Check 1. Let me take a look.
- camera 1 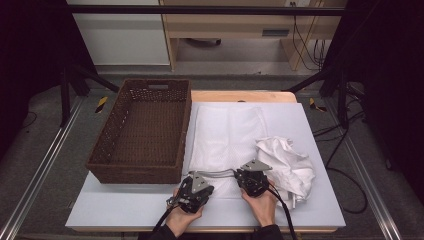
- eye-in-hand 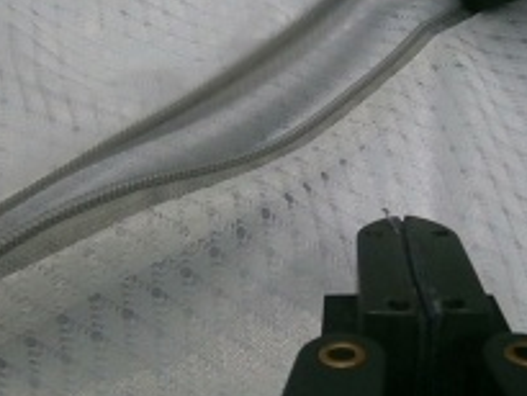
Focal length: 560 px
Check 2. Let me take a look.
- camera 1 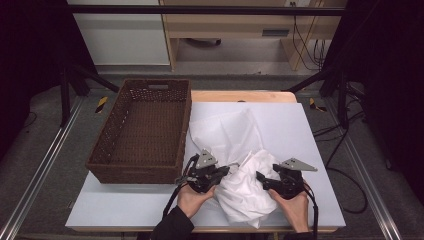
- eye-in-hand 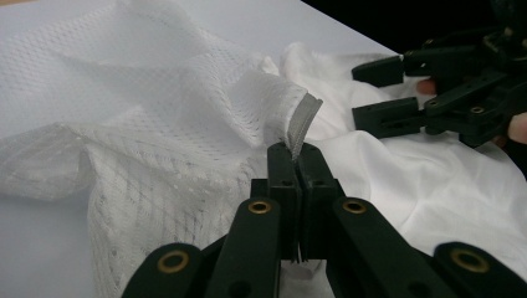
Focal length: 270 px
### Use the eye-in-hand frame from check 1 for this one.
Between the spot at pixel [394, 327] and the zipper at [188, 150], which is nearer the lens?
The spot at pixel [394, 327], it seems.

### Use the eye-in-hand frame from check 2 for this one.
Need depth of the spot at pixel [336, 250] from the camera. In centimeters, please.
Depth: 7.1cm.

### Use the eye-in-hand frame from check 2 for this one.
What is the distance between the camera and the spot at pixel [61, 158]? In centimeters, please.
17.2cm from the camera.

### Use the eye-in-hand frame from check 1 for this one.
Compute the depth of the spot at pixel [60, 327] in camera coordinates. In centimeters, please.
I'd estimate 10.8cm.

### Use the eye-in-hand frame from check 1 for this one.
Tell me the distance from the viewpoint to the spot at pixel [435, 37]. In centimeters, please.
That's 14.8cm.

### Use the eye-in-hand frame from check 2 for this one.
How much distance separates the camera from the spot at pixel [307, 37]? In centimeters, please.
It's roughly 35.9cm from the lens.

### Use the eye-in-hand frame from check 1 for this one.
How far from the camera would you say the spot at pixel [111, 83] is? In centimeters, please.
Close to 14.7cm.

